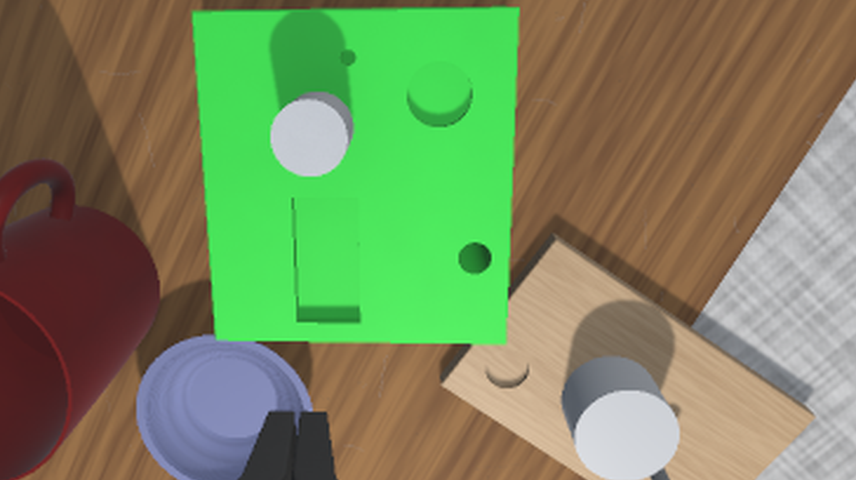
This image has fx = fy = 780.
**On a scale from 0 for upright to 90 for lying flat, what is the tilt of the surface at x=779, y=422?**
approximately 90°

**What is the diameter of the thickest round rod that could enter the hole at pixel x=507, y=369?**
approximately 20 mm

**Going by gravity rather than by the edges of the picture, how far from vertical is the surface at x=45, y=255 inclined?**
approximately 1°

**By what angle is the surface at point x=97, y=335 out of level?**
approximately 89°

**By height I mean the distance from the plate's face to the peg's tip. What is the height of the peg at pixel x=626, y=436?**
approximately 32 mm

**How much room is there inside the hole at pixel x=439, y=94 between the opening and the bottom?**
approximately 4 mm

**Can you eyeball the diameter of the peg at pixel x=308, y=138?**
approximately 26 mm

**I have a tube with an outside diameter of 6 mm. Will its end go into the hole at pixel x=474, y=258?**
yes

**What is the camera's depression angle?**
approximately 73°

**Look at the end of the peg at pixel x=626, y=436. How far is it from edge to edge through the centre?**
approximately 43 mm

